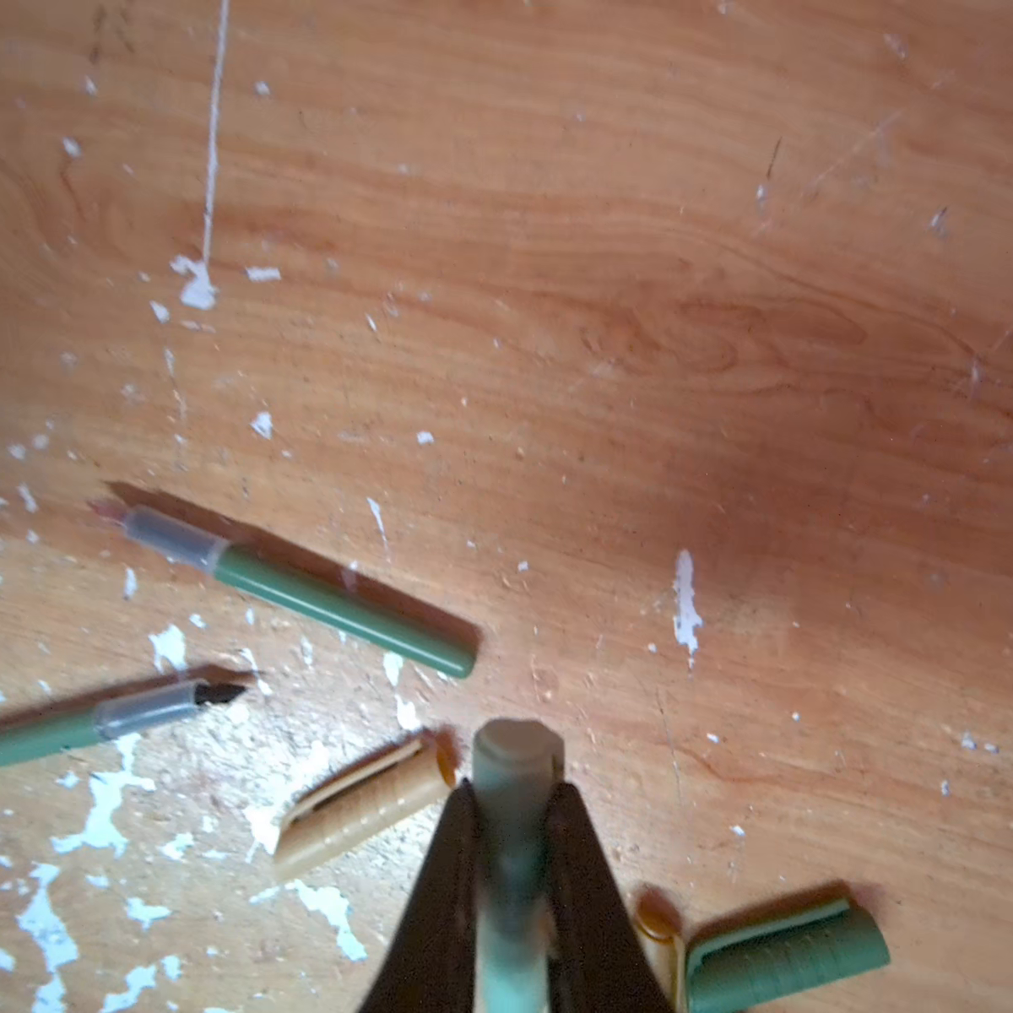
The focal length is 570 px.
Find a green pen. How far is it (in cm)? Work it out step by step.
Pixel: (191, 546)
Endpoints: (119, 515), (471, 668)
Size in the image = √((471 − 119)² + (668 − 515)²) = 384 px
Actual size ≈ 11.4 cm
Distance = focal length × actual size / size in the image = 570 × 11.4 / 384 = 16.9 cm
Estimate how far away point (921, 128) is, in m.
0.17
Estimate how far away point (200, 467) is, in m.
0.18
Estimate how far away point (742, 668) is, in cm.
17.1
